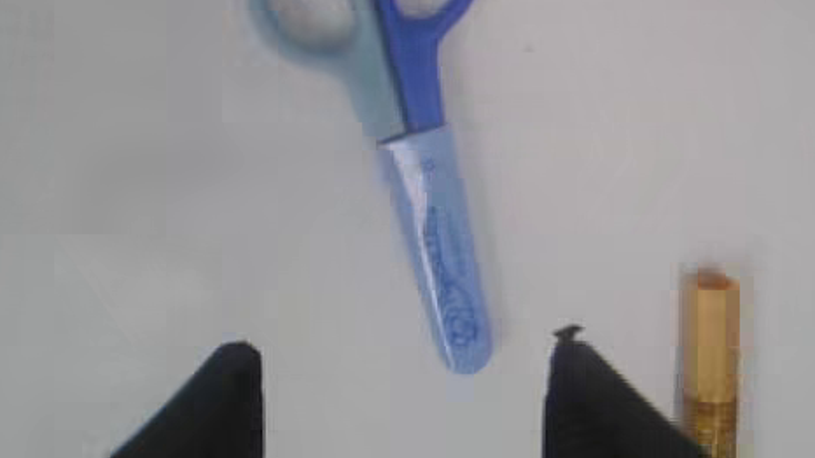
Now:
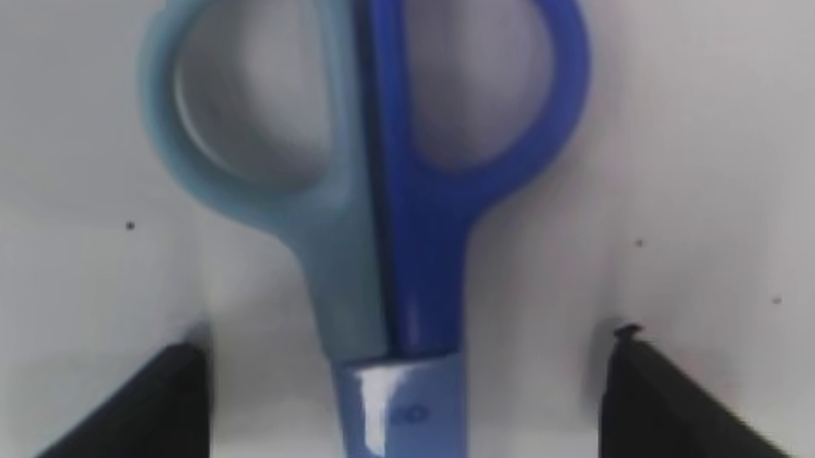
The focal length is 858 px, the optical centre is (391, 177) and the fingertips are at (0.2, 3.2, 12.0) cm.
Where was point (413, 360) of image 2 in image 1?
[422, 132]
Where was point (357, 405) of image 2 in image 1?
[393, 167]
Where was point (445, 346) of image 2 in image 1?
[437, 122]
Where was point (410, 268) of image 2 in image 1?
[408, 76]
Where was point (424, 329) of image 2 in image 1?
[423, 113]
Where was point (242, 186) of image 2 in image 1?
[309, 47]
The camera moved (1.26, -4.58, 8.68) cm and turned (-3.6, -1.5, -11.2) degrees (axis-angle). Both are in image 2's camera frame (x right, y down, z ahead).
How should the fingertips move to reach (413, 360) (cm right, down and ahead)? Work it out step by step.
Same point in image 1: (422, 132)
Lens distortion: small
Without the rotation = (422, 132) rotated by (3.6, 1.5, 11.2) degrees = (458, 87)
Disparity in y = 87 - 360 = -273 px
Pixels from centre = 87 - 177 = -90 px
Depth = (focal length * move down - pixels from centre * move ahead) / disparity = (858 * (-4.58) - (-90) * 8.68) / (-273) = (-3929.64 - (-781.2)) / (-273) = -3148.44 / (-273) = 11.5 cm
Right of the camera = (x - centre x) * depth / focal length = (413 - 391) * 11.5 / 858 = 0.3 cm
Down from the camera = (y - centre y) * depth / focal length = (360 - 177) * 11.5 / 858 = 2.5 cm
From the fingertips = (right, down, depth) - fingertips = (0.3, 2.5, 11.5) - (0.2, 3.2, 12.0) = (0.1, -0.7, -0.5) cm
If I closed now, would that point be between the fingertips? yes
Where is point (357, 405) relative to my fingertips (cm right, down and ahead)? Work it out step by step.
Same point in image 1: (393, 167)
Lens distortion: small
Without the rotation = (393, 167) rotated by (3.6, 1.5, 11.2) degrees = (423, 116)
Disparity in y = 116 - 405 = -289 px
Pixels from centre = 116 - 177 = -61 px
Depth = (focal length * move down - pixels from centre * move ahead) / disparity = (858 * (-4.58) - (-61) * 8.68) / (-289) = (-3929.64 - (-529.48)) / (-289) = -3400.16 / (-289) = 11.8 cm
Right of the camera = (x - centre x) * depth / focal length = (357 - 391) * 11.8 / 858 = -0.5 cm
Down from the camera = (y - centre y) * depth / focal length = (405 - 177) * 11.8 / 858 = 3.1 cm
From the fingertips = (right, down, depth) - fingertips = (-0.5, 3.1, 11.8) - (0.2, 3.2, 12.0) = (-0.7, -0.1, -0.2) cm
If I closed now, would that point be between the fingertips? yes
